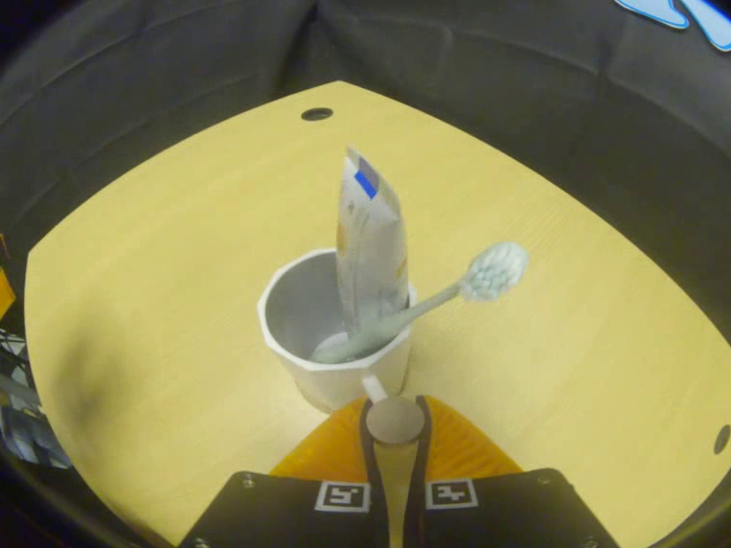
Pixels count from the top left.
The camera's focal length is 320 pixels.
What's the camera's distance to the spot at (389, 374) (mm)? 148 mm
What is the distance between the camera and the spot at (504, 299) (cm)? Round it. 25 cm
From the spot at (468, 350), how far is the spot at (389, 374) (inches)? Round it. 4 in
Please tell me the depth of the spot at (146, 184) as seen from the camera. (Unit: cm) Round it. 37 cm
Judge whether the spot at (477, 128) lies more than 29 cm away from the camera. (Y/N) Y
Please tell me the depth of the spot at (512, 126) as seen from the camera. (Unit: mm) 432 mm
